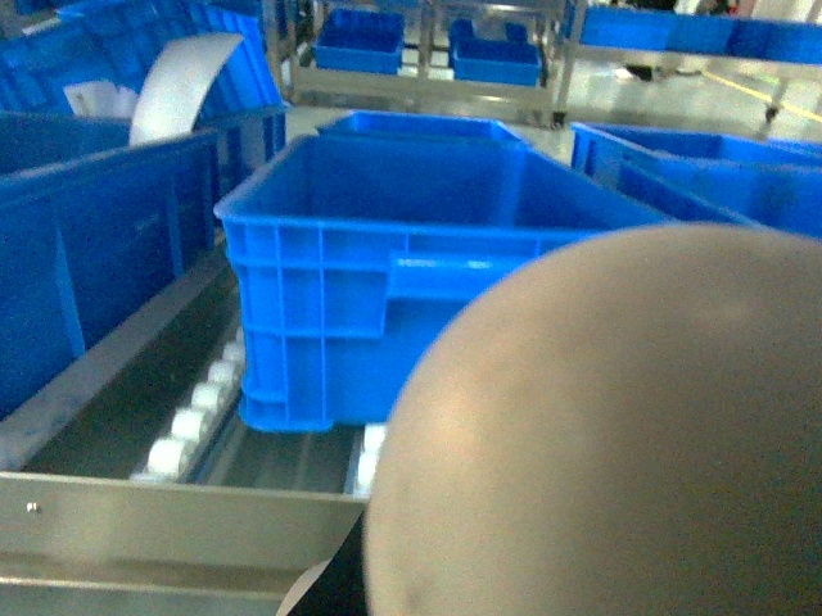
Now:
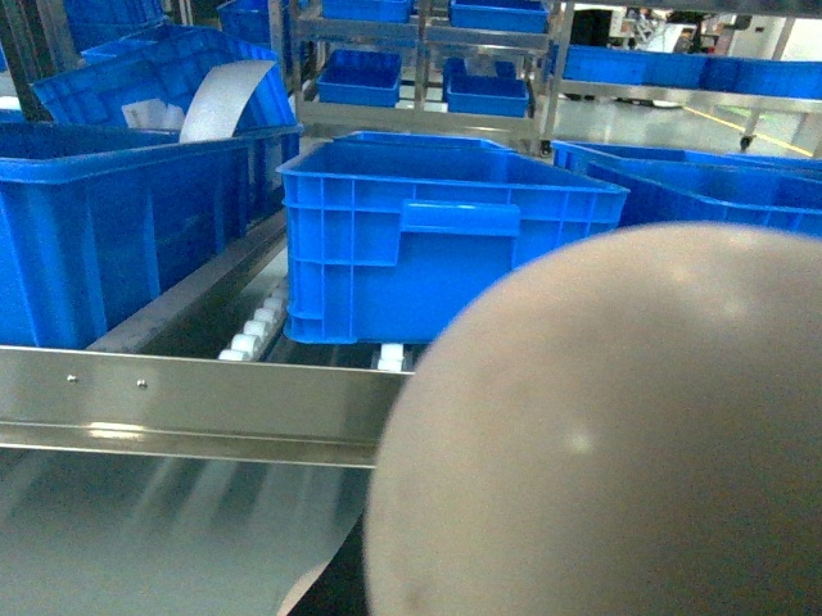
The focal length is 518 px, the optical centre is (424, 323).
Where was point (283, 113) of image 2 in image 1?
[264, 91]
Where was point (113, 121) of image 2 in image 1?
[55, 106]
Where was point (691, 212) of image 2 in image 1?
hidden
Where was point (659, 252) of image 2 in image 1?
on the gripper
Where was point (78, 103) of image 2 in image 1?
[10, 83]
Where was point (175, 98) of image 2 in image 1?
[127, 79]
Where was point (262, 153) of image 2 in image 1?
[237, 144]
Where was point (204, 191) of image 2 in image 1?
[152, 205]
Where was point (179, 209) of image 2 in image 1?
[112, 236]
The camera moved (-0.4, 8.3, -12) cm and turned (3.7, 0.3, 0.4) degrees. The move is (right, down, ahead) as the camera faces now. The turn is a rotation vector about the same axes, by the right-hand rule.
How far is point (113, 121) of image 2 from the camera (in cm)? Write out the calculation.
In image 1: (55, 106)
Lens distortion: small
With the camera's turn undone = (55, 106) rotated by (-3.7, -0.3, -0.4) degrees = (59, 146)
Disparity in x = 59 − 113 = -54 px
Pixels from centre = 59 − 424 = -365 px
Depth = (focal length × move right − pixels from centre × move ahead) / disparity = (518 × (-0.4) − (-365) × (-12)) / (-54) = (-207.2 − 4380) / (-54) = -4587.2 / (-54) = 84.9 cm
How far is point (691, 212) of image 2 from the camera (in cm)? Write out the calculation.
In image 1: hidden, so can't triangulate
Estimated depth ≈ 53.3 cm
